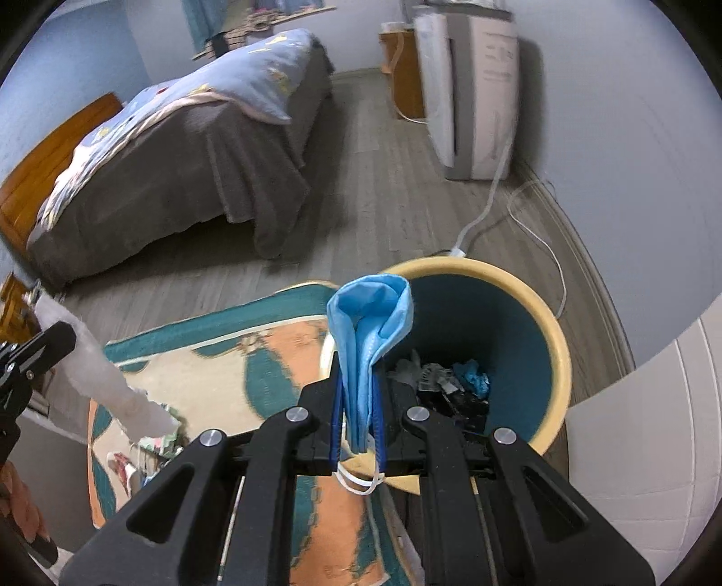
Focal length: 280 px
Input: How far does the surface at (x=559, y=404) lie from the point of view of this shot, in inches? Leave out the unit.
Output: 7.9
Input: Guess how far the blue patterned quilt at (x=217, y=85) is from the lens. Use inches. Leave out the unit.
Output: 18.5
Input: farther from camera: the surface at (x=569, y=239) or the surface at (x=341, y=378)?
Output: surface at (x=569, y=239)
